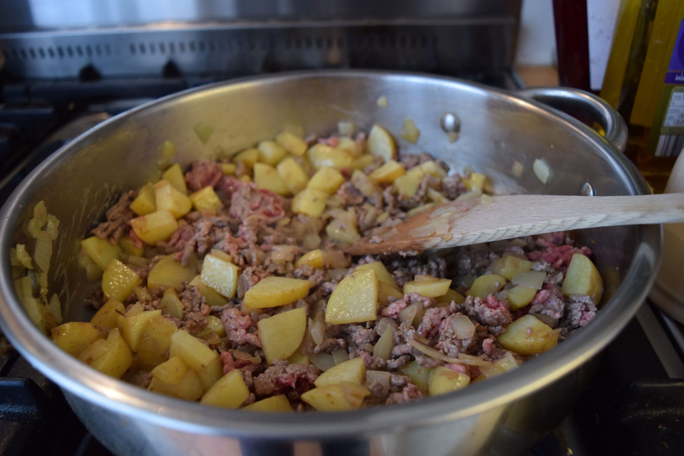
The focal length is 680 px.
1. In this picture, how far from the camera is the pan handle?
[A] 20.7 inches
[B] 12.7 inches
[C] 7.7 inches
B
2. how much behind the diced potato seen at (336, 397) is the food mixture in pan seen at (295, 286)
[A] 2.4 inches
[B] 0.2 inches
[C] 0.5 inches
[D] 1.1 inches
A
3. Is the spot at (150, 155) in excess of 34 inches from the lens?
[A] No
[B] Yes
A
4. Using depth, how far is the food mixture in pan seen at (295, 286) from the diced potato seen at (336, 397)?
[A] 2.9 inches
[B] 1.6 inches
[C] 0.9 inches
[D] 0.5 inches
A
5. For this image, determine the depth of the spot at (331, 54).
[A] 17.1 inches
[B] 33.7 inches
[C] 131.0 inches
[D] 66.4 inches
A
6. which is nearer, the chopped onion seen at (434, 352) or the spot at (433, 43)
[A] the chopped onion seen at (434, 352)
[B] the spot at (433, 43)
A
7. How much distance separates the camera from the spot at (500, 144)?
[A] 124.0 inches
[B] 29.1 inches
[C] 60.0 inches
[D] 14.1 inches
D
